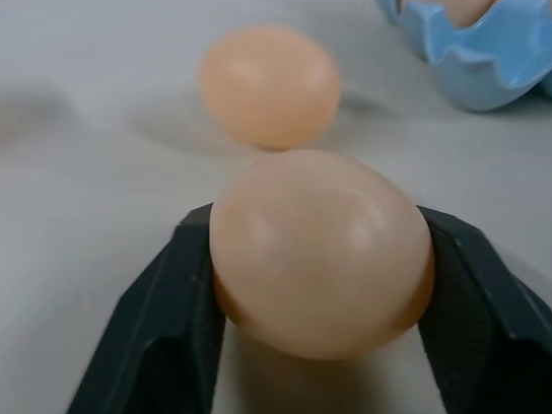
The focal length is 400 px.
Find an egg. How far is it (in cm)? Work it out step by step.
Location: (323, 259)
Edge pixels: (211, 255), (432, 255)
Size in pixels = 432 - 211 = 221 px
Physical size ≈ 4.3 cm
Distance = focal length × physical size / size in pixels = 400 × 4.3 / 221 = 7.8 cm
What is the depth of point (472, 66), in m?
0.152
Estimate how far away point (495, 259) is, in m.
0.070
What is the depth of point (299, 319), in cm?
7.1
